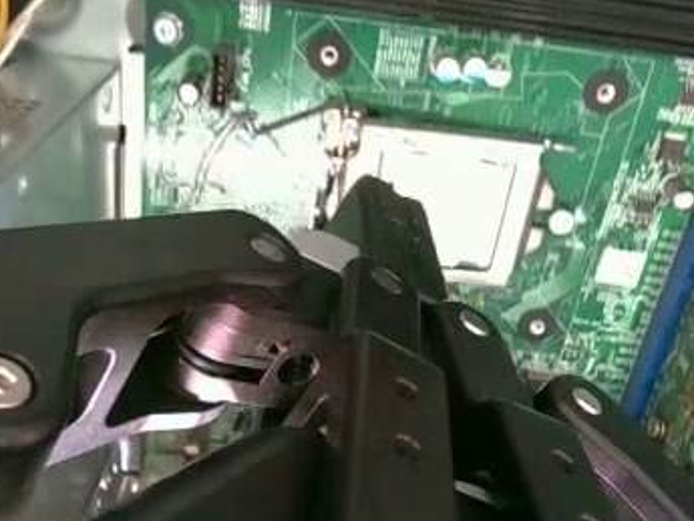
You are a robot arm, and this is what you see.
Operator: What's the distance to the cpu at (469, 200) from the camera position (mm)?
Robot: 229 mm
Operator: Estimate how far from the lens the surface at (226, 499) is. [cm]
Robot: 7 cm
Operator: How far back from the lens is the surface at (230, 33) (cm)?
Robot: 21 cm
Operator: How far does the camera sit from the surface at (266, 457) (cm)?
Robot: 8 cm
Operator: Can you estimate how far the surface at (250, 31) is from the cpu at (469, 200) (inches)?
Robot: 3 in
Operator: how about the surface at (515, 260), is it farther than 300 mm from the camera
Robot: no
